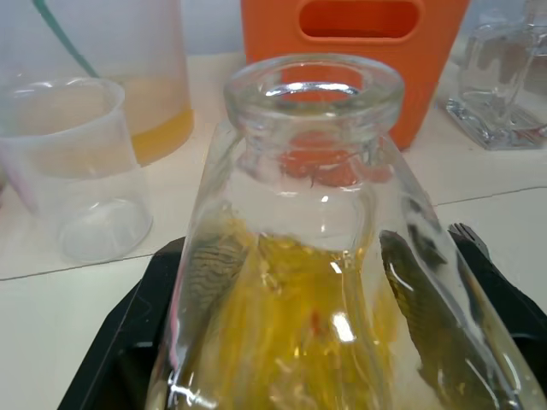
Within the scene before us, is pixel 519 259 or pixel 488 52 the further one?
pixel 488 52

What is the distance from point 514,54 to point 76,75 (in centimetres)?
33.6

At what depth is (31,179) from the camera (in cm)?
16.5

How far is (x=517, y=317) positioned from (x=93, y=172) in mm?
192

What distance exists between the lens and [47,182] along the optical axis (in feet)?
0.55

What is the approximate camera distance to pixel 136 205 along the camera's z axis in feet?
0.69

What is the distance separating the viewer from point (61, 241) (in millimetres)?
190

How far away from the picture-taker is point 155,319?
58 millimetres

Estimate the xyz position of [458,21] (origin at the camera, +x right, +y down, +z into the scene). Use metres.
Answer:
(0.124, -0.122, 0.221)

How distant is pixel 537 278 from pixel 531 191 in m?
0.10

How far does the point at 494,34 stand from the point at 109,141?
323 millimetres

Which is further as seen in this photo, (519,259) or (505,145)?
(505,145)

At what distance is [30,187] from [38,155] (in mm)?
20

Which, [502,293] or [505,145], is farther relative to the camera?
[505,145]

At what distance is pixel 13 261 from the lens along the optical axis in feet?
0.67

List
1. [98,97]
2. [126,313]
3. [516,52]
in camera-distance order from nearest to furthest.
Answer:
[126,313]
[98,97]
[516,52]

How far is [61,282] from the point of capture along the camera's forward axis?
7.66 inches

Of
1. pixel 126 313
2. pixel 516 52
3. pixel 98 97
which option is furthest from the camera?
pixel 516 52

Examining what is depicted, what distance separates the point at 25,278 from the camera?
7.70 inches

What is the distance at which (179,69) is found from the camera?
0.964 ft

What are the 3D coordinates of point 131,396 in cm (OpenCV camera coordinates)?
(-2.4, 3.3, 5.7)

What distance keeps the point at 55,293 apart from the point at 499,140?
1.165 ft

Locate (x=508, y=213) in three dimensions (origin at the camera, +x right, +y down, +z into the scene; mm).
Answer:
(171, 7, 240)
